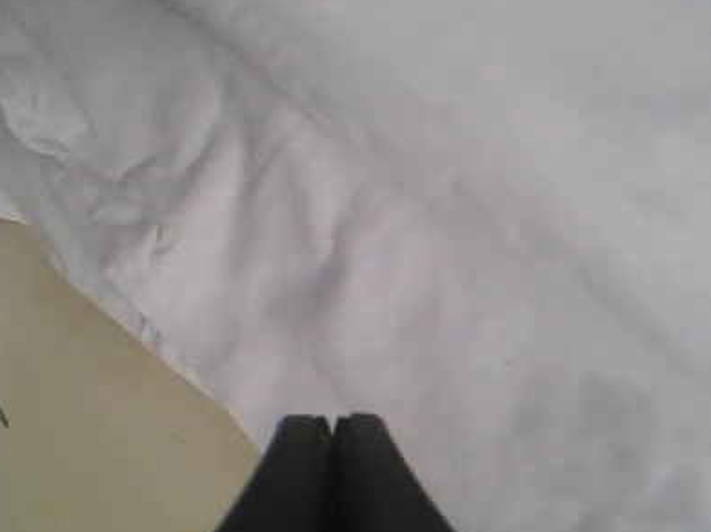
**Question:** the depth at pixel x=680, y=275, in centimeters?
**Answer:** ~20.6 cm

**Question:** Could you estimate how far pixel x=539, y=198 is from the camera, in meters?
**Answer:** ~0.223 m

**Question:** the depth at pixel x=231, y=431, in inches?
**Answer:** ~10.7 in

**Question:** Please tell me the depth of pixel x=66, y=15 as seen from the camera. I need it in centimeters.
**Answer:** ~30.1 cm

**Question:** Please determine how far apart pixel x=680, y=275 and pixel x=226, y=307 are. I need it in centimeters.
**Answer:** ~13.0 cm

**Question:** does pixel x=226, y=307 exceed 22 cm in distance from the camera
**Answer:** yes

